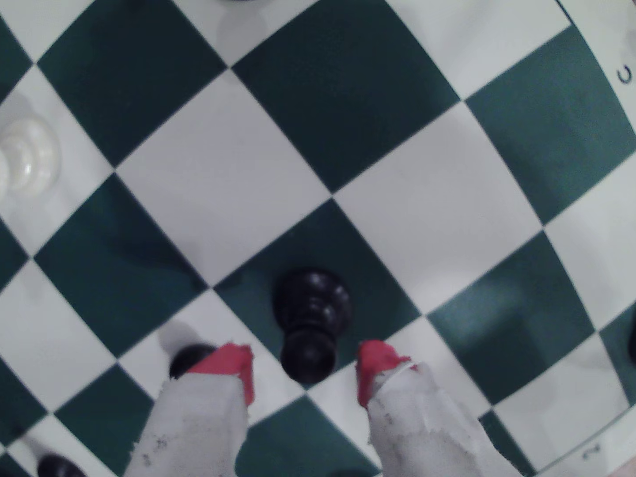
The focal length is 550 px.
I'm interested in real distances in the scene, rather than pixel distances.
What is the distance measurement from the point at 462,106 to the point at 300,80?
3.7 cm

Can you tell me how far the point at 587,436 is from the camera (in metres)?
0.142

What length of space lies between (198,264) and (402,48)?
70mm

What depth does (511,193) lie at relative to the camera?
0.400ft

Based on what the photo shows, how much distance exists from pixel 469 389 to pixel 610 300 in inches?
1.85

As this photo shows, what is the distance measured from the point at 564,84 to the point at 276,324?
0.304 ft

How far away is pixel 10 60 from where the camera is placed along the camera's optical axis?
0.115m

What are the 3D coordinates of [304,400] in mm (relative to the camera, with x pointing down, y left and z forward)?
(43, 3, 140)

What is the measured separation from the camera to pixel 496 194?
0.401 feet

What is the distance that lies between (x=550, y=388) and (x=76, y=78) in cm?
15.2

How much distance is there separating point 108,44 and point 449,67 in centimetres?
8.0

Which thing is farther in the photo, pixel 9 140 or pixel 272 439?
pixel 272 439

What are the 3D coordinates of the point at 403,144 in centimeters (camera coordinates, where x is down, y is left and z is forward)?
(-2.1, -1.9, 12.0)

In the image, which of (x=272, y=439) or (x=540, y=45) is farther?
(x=272, y=439)

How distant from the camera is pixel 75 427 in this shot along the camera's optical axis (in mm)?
147

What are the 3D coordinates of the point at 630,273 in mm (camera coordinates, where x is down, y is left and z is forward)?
(9, -86, 127)

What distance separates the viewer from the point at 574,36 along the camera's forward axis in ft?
0.360

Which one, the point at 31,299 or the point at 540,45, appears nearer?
the point at 540,45

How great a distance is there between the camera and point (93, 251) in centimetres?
13.0

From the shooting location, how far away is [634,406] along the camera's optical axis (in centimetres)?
13.9

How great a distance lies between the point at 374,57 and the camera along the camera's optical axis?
114mm
